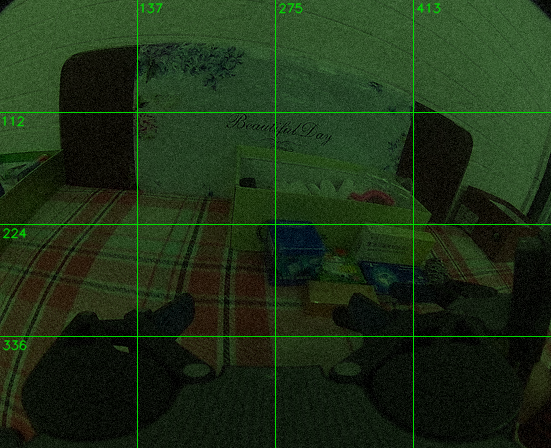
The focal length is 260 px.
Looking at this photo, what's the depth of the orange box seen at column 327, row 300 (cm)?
25.4 centimeters
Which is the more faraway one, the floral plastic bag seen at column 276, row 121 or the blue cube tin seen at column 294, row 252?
the floral plastic bag
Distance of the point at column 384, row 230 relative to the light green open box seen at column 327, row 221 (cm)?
7.7 centimeters
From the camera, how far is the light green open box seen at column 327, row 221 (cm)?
31.0 centimeters
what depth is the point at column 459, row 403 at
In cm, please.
3.7 centimeters
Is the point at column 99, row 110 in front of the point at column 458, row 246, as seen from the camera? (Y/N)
Y
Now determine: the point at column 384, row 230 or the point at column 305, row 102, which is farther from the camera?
the point at column 305, row 102
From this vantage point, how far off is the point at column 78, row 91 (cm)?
29.9 centimeters
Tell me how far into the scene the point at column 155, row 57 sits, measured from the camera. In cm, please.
29.8 centimeters
